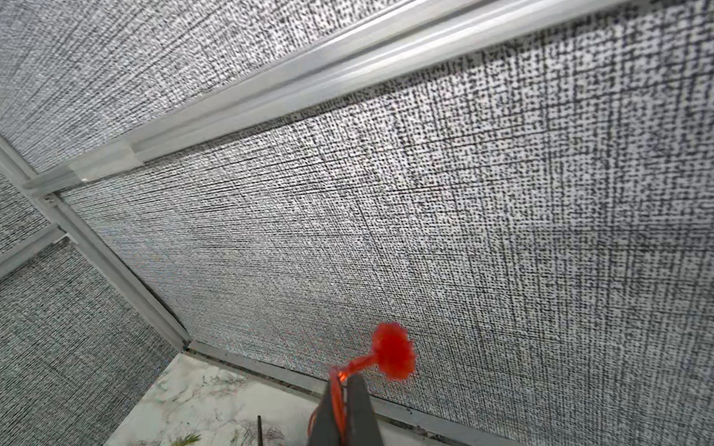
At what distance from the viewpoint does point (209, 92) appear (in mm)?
264

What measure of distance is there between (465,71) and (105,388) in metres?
0.947

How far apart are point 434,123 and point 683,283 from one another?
17.2 centimetres

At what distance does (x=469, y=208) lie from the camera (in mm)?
225

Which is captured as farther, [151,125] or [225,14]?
[151,125]

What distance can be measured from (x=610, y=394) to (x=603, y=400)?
0.036 ft

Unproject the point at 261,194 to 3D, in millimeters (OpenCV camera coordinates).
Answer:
(-103, -29, 325)

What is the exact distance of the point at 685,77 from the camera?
5.46 inches

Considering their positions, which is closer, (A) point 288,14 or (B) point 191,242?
(A) point 288,14

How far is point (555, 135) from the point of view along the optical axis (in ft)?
0.570

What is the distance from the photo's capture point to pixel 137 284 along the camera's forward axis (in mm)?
727

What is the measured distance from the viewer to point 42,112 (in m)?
0.437

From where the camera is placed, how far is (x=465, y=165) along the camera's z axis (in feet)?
0.681

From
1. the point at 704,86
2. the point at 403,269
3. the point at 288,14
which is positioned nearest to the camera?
the point at 704,86

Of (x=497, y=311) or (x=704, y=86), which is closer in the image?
(x=704, y=86)

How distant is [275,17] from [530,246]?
226 mm

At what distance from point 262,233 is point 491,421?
35.6 centimetres

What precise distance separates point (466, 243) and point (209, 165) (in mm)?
279

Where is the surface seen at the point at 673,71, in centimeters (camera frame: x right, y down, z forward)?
(13.8, -6.2, 13.9)

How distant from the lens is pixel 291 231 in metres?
0.343

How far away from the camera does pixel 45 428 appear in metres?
0.614

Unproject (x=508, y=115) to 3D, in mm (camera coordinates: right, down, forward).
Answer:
(86, -57, 178)

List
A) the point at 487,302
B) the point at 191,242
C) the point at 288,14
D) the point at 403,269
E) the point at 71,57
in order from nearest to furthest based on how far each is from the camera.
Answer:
the point at 288,14 → the point at 487,302 → the point at 403,269 → the point at 71,57 → the point at 191,242
